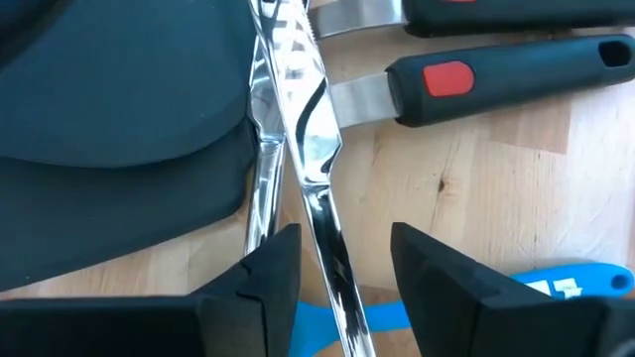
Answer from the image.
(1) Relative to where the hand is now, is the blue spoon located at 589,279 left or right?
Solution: Right for the blue spoon located at 589,279.
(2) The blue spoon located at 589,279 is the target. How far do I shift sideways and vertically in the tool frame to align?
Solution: Go 10.5 cm right and 3.0 cm down.
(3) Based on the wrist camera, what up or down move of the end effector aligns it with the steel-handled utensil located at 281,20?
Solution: Offset is 7.1 cm up.
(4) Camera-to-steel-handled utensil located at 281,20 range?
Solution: Somewhere near 11.7 cm.
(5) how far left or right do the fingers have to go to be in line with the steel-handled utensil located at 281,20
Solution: Something like 2.4 cm left.
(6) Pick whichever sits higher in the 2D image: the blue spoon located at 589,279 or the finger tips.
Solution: The finger tips are higher in the 2D image.
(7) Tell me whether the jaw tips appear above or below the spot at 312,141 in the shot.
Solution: The jaw tips appear below the spot at 312,141 in the shot.
